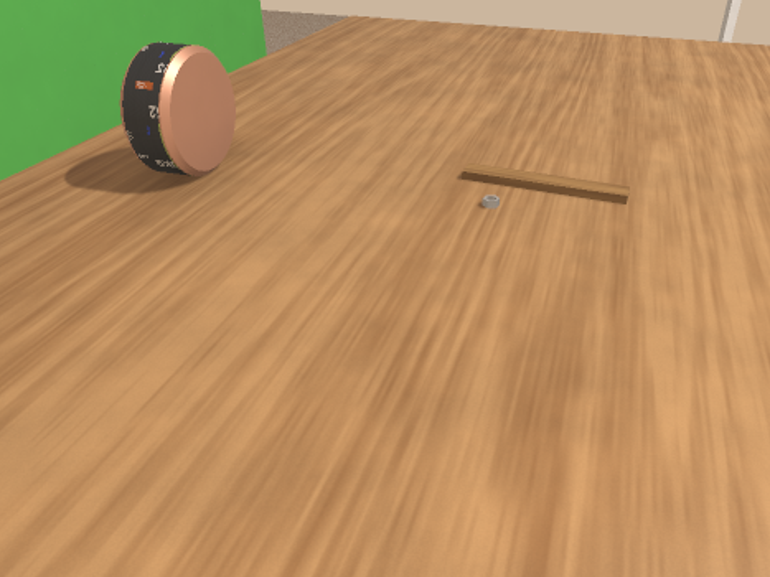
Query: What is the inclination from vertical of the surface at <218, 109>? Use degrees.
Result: 0
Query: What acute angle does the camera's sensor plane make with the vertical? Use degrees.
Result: 33
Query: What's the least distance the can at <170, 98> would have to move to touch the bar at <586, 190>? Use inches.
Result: 6.7
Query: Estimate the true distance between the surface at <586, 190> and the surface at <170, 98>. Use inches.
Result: 10.6
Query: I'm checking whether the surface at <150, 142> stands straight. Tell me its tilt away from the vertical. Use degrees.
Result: 10
